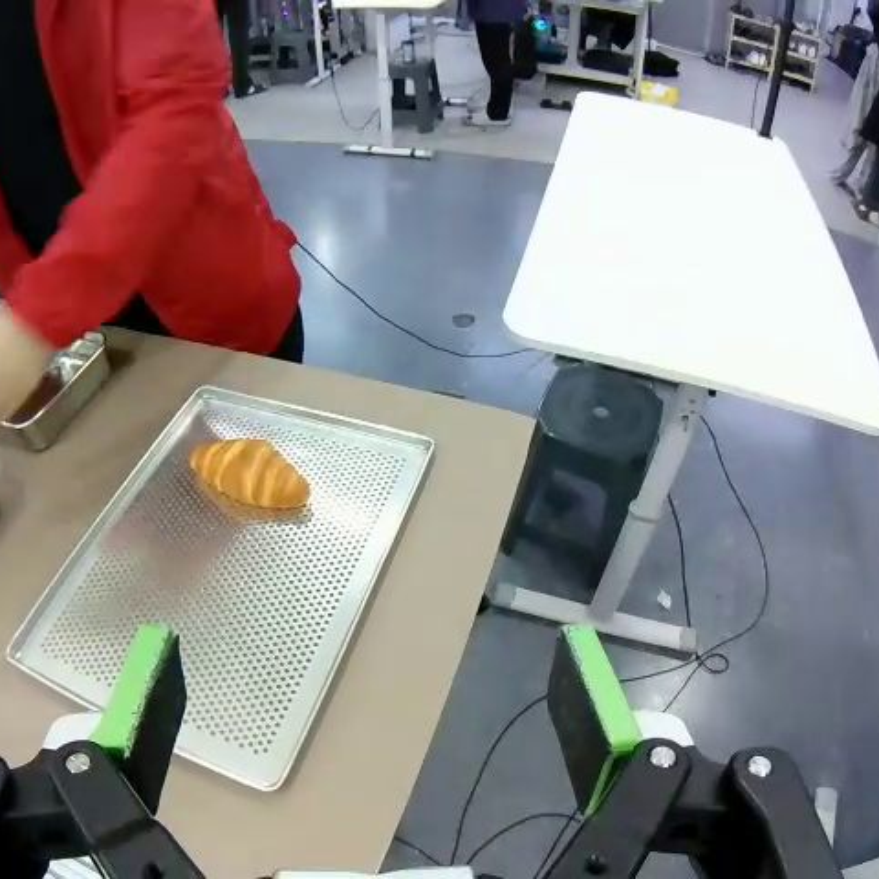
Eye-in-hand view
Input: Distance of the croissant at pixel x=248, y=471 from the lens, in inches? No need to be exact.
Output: 26 in
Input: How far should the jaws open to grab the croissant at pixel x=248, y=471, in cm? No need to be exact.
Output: 7 cm
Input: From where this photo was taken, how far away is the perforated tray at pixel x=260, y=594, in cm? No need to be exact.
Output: 61 cm
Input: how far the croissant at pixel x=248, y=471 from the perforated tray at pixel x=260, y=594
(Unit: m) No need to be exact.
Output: 0.13 m
